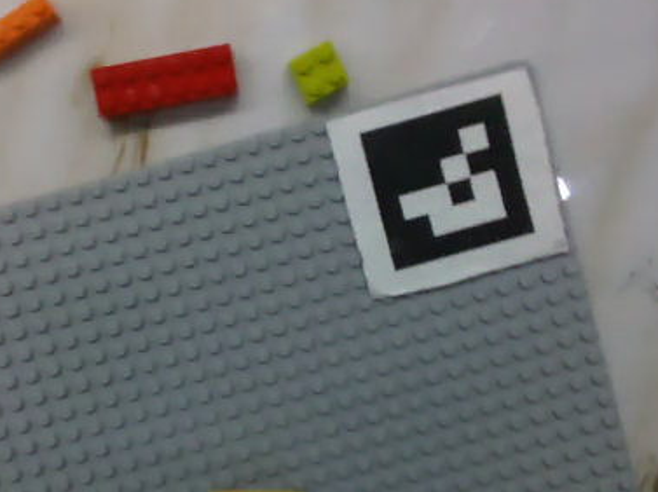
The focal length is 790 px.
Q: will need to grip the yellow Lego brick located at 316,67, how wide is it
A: 1.6 cm.
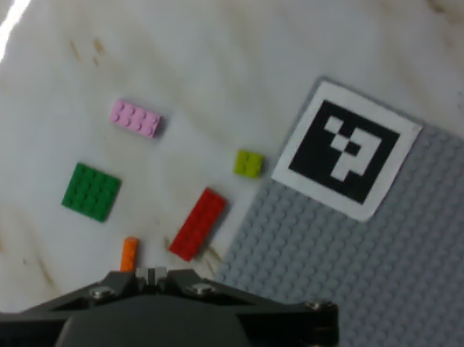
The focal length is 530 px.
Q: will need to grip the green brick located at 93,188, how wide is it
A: 3.4 cm.
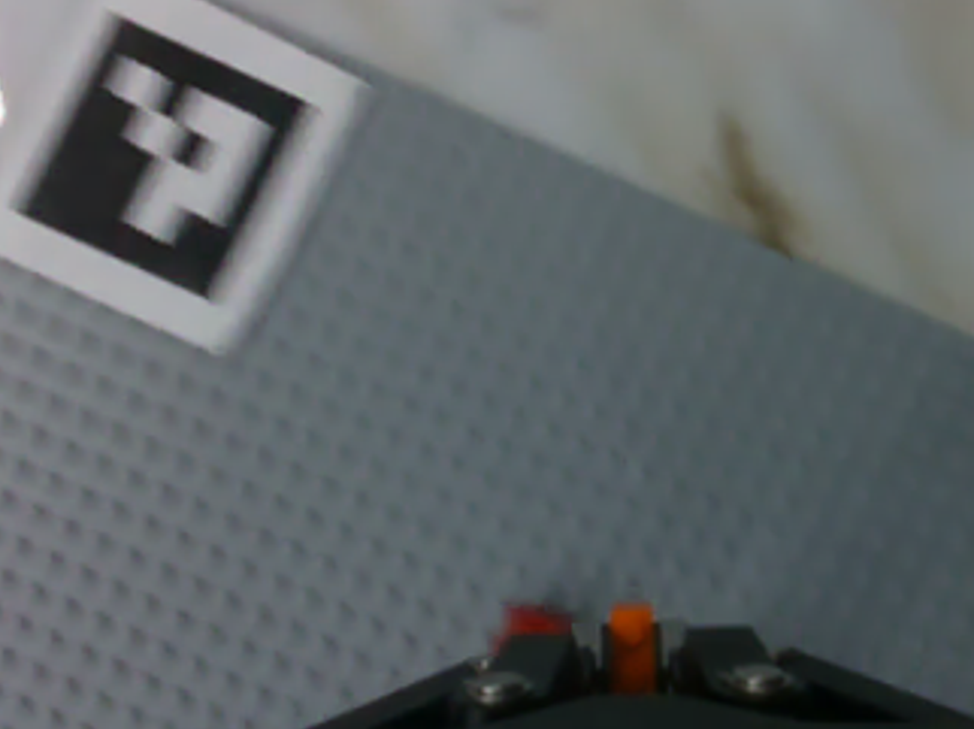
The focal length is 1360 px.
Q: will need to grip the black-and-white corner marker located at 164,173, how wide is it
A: 6.5 cm.
